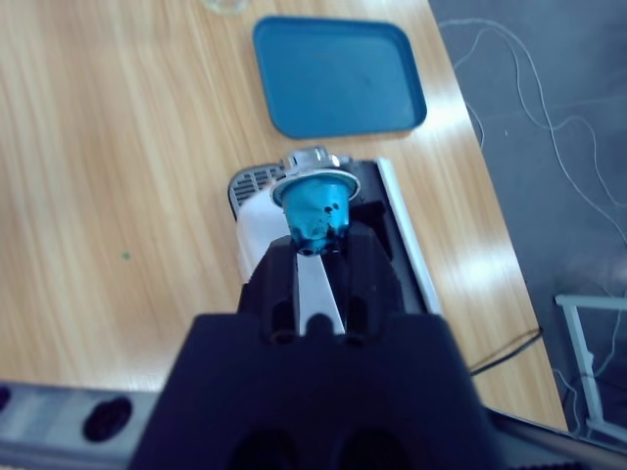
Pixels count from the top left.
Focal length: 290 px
1. What is the distance between the camera and the blue capsule at 315,205 in mm? Leave out the unit.
104
2. I need to know if the point at 303,98 is closer than 180 mm to the camera.
No.
3. Compute the depth of the point at 443,196 in camera coordinates. Answer in mm. Leave out the unit.
437
4. need distance the point at 359,43 to the blue capsule at 315,205
Answer in mm. Leave out the unit.
428
5. Which sits in front relative to the camera, the point at 401,54 or the point at 388,164?
point at 388,164
6. Need depth of the point at 227,134 from the camera. Answer in mm. Leave out the unit.
351
7. Which is the closer of the two, the point at 359,43 or the point at 79,189?
point at 79,189
